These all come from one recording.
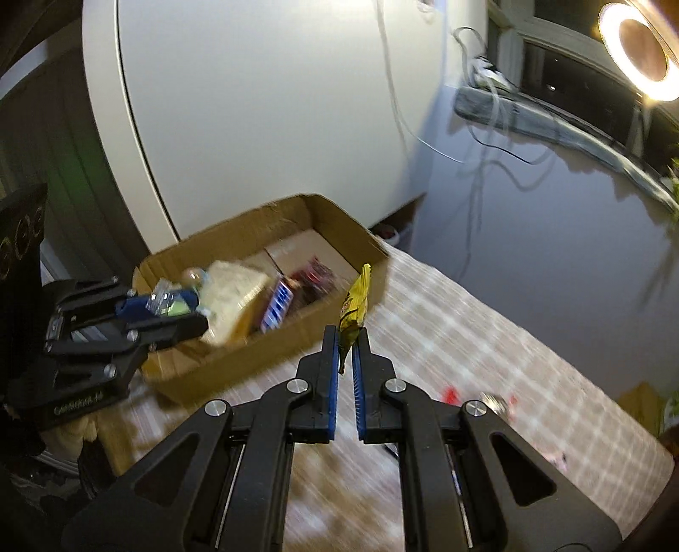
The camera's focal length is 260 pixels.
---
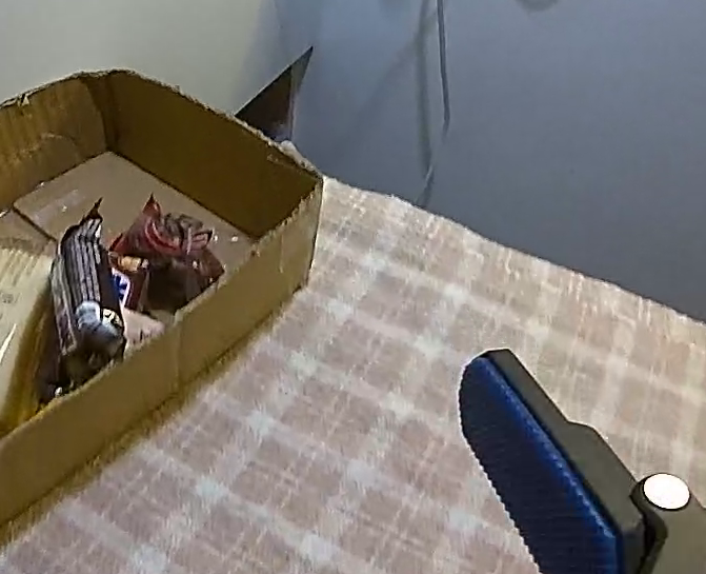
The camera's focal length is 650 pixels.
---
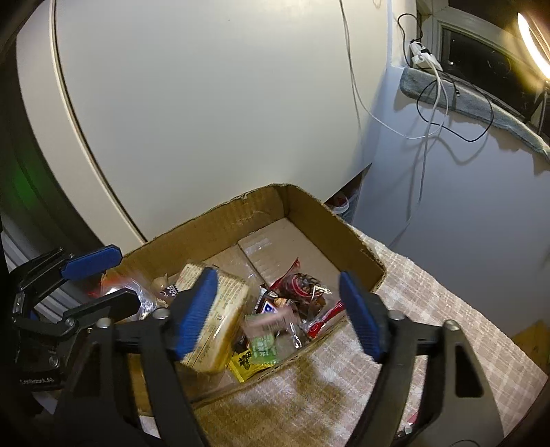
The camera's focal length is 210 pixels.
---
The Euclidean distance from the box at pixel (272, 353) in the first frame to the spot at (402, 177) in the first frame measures 51.7 centimetres.
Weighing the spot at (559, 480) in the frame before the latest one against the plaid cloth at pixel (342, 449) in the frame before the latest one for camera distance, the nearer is the spot at (559, 480) in the frame before the latest one.
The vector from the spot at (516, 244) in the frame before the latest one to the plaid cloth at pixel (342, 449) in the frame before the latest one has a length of 63.0 centimetres.
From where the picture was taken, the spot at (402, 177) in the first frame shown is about 58.9 centimetres away.
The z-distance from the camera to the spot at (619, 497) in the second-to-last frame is 7.9 centimetres.
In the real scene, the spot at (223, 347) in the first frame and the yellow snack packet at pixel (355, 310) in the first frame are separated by 15.6 centimetres, point to point.
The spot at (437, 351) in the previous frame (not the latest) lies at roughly 31.8 centimetres from the camera.
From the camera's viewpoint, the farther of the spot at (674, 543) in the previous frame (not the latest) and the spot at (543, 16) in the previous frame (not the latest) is the spot at (543, 16) in the previous frame (not the latest).
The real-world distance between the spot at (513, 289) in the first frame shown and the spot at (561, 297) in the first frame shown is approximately 15.2 centimetres.
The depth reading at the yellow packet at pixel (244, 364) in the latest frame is 15.6 centimetres.
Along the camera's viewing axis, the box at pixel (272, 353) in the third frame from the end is 21.5 centimetres out.
